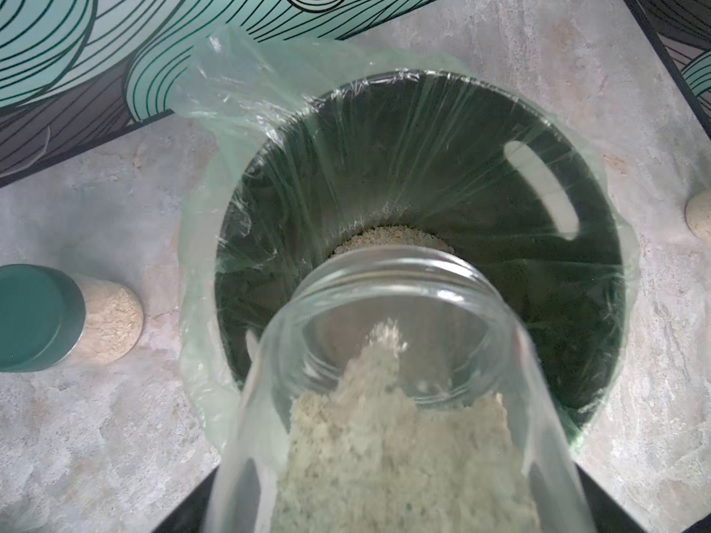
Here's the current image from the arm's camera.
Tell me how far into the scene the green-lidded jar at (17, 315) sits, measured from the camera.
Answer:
0.299 m.
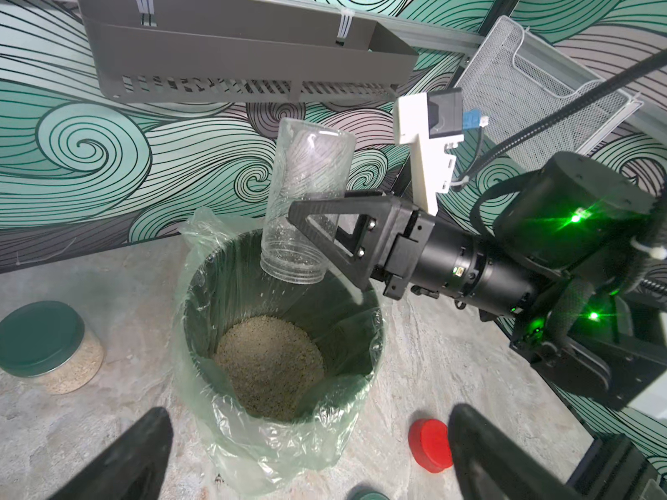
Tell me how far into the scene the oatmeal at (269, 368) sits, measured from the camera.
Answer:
0.422 m.
